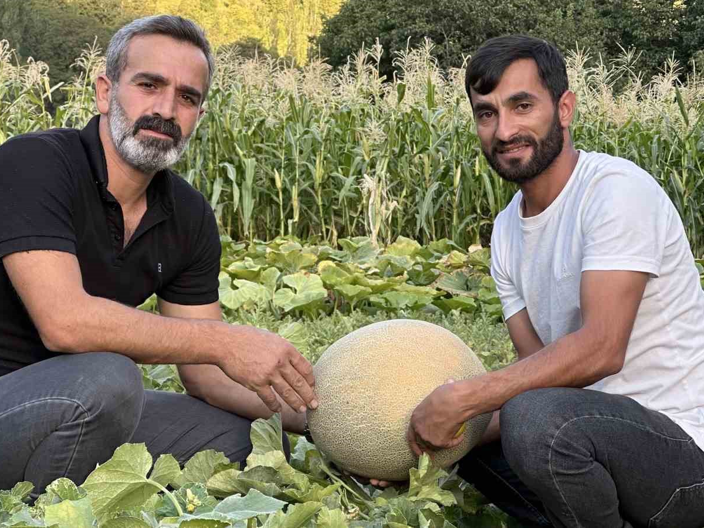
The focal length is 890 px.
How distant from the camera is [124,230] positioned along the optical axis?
3069 millimetres

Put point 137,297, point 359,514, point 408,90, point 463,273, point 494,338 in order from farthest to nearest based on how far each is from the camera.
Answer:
point 408,90
point 463,273
point 494,338
point 137,297
point 359,514

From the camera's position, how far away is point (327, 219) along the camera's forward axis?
344 inches

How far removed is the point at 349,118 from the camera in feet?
29.3

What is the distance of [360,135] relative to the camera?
8687 mm

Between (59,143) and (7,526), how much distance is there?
4.49 feet

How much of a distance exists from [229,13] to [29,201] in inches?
1781

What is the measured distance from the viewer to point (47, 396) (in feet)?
8.55

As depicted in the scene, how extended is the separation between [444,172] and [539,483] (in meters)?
6.11

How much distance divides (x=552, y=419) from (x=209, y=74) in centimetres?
181

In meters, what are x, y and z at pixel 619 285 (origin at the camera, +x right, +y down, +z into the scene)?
(0.75, 0.06, 2.50)

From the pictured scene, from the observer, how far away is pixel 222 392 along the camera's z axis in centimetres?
338

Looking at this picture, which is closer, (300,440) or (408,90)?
(300,440)

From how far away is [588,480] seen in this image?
2.41 m

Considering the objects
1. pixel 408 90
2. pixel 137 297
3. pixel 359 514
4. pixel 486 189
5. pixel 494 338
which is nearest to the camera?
pixel 359 514

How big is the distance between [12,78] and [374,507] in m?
7.18

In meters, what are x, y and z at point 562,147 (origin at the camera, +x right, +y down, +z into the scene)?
(0.68, -0.38, 2.90)

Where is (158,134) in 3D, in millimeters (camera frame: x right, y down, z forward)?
(-675, -452, 3113)

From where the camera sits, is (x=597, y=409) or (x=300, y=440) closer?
(x=597, y=409)

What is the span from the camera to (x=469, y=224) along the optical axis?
8.48m

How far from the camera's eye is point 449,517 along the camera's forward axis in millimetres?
2843

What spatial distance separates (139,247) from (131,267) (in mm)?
75

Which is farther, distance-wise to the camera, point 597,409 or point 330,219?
point 330,219
